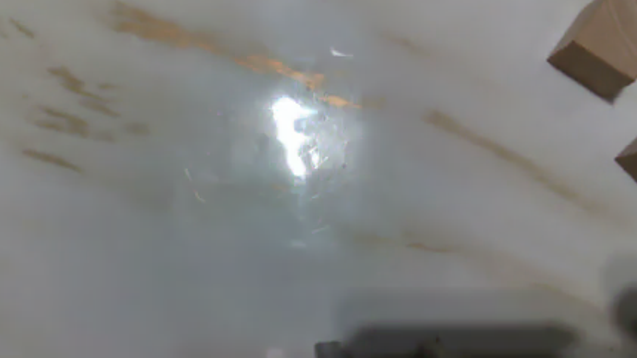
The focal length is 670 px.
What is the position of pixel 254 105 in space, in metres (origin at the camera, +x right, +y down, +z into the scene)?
(-0.029, -0.033, 0.304)

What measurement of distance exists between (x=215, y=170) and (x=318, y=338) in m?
0.09

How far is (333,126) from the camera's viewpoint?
0.993 feet

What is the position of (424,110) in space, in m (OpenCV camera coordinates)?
(0.047, -0.030, 0.303)

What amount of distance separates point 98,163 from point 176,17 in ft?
0.25

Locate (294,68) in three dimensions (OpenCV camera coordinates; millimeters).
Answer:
(-11, -50, 305)

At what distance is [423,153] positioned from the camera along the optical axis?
30.1 centimetres

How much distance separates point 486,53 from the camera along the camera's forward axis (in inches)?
12.01

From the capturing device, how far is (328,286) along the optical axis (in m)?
0.30

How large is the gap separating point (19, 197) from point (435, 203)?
0.622 ft

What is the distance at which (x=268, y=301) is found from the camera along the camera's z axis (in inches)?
11.69

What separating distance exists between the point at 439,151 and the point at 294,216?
7.0 cm

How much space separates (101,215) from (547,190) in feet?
0.65

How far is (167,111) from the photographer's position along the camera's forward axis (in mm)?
304

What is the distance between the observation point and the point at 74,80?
1.000 feet

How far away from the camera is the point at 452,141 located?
30.2cm

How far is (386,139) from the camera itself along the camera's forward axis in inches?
11.89
